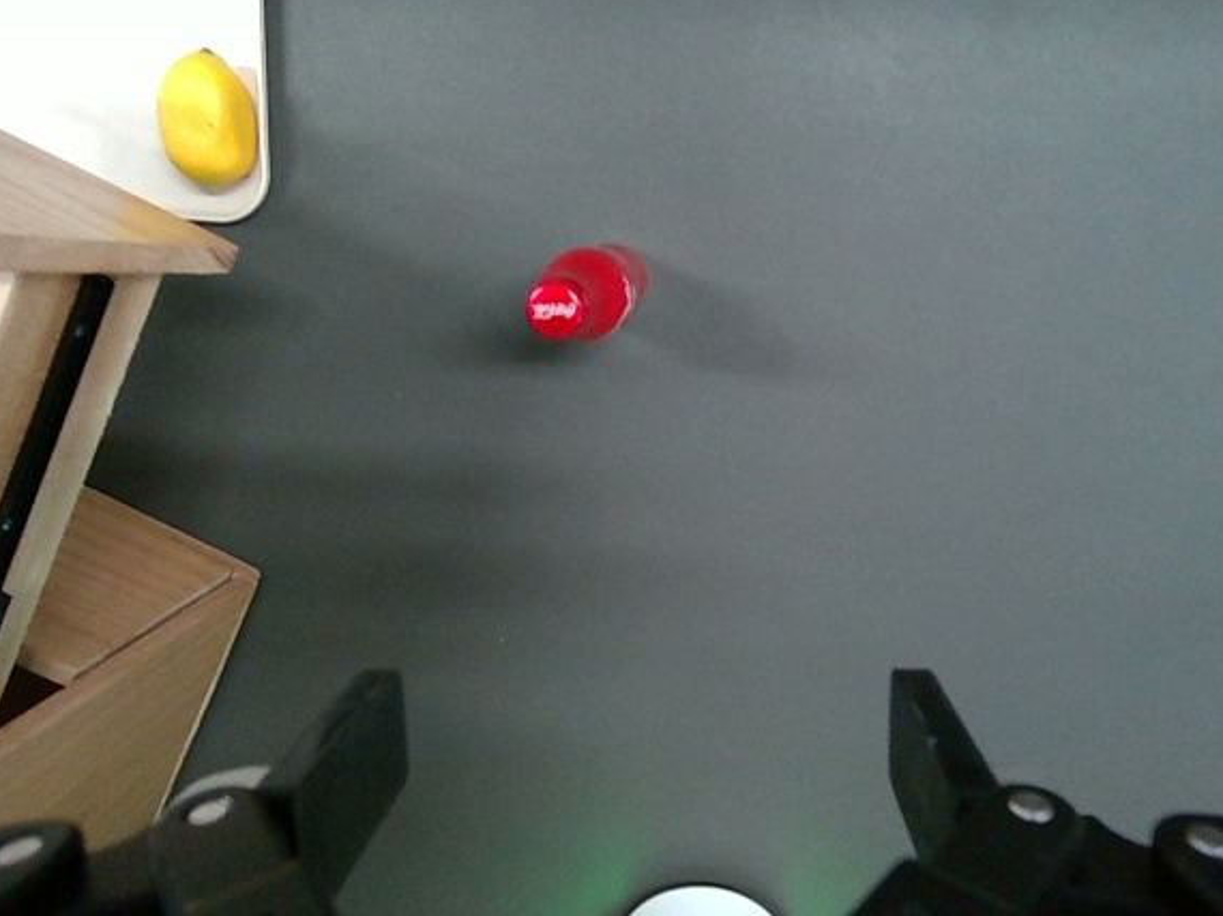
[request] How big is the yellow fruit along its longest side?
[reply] around 3.3 inches
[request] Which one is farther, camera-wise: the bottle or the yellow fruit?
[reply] the yellow fruit
